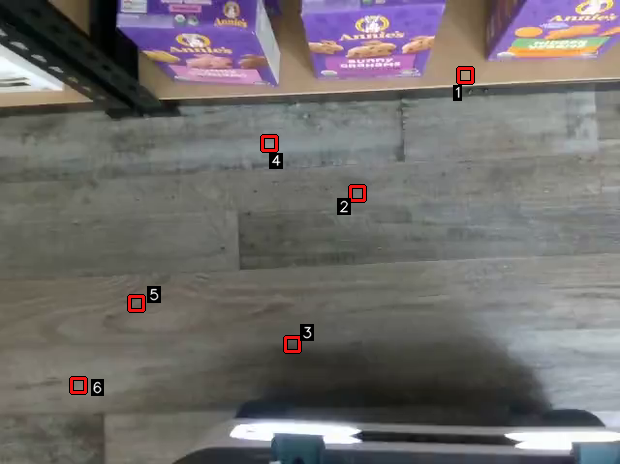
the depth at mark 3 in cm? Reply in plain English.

Estimated at 82.0 cm.

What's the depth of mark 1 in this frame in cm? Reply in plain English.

Roughly 75.7 cm.

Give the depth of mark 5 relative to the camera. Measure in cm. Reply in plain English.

About 84.0 cm from the camera.

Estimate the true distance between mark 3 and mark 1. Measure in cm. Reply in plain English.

About 43.0 cm apart.

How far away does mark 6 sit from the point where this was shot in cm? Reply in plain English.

Around 83.7 cm.

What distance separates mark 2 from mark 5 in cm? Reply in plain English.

Estimated: 35.4 cm.

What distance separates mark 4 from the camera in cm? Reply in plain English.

83.9 cm from the camera.

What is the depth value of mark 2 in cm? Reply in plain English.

Roughly 82.5 cm from the viewpoint.

